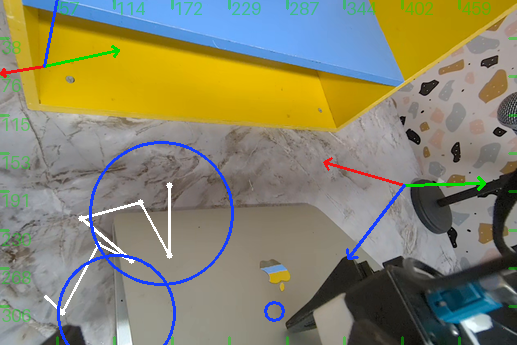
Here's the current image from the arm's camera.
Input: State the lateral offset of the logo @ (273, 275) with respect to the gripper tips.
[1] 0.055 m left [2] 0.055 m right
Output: 2
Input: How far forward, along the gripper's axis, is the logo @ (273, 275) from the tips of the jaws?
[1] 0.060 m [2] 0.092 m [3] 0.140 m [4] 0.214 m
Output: 3
